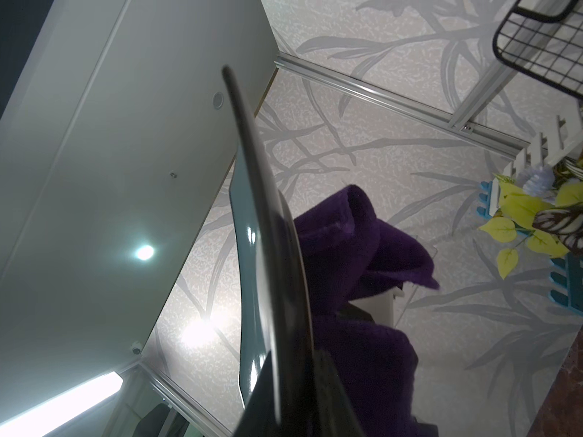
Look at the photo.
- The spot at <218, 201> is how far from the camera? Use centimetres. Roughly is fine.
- The spot at <218, 201> sits about 81 centimetres away.
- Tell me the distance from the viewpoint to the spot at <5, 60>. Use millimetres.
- Depth: 1148 millimetres.
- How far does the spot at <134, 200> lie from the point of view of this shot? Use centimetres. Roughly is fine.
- Looks like 180 centimetres.
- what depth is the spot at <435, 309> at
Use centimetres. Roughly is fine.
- Around 63 centimetres.
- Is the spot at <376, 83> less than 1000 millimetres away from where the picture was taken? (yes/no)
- yes
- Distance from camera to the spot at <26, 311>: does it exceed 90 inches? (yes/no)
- no
